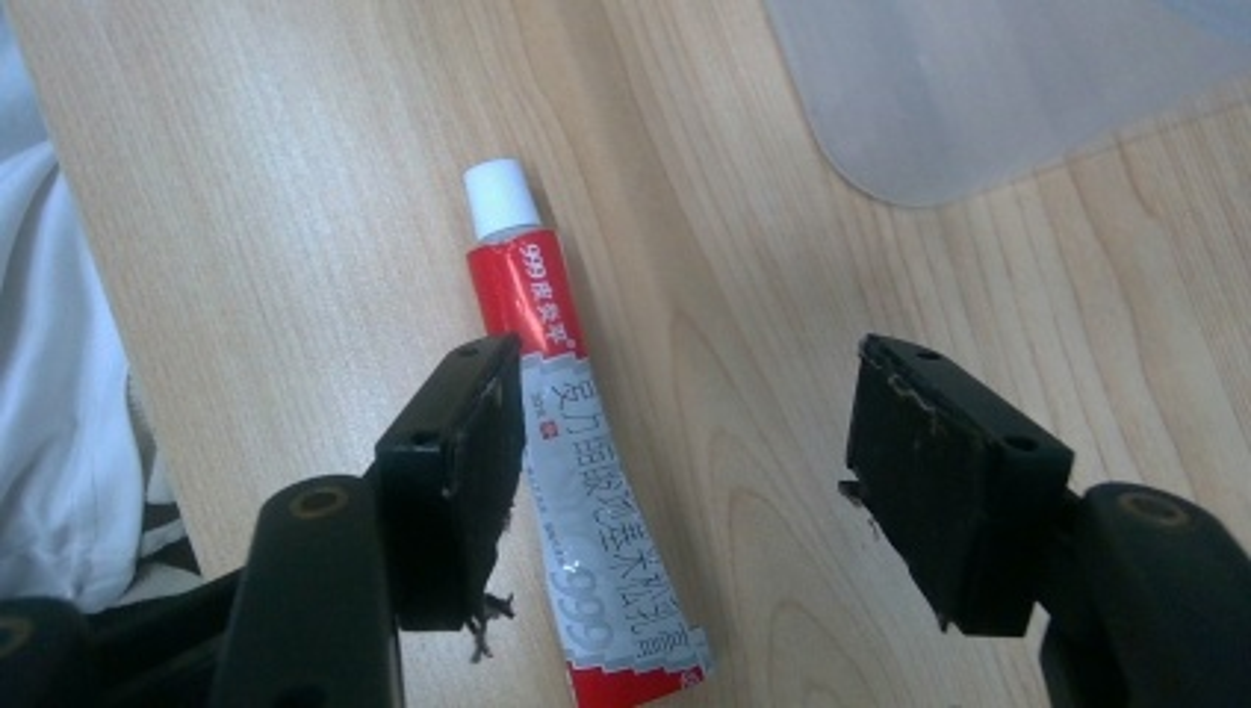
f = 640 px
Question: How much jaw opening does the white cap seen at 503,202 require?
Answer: About 0.012 metres

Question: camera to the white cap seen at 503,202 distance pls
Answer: About 0.141 metres

